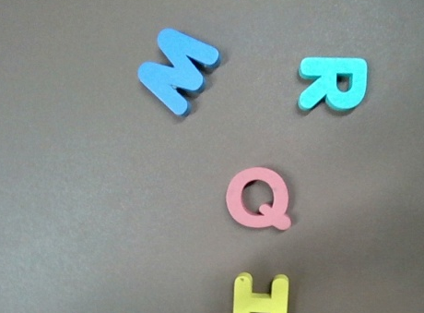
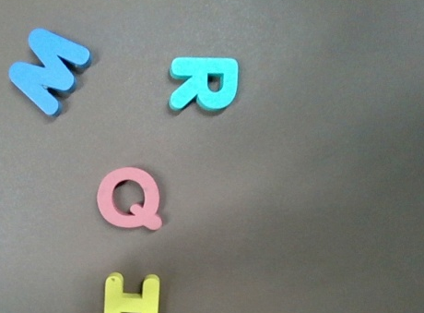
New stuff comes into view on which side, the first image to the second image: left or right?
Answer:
right
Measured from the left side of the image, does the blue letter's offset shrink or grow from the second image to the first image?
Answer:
grow
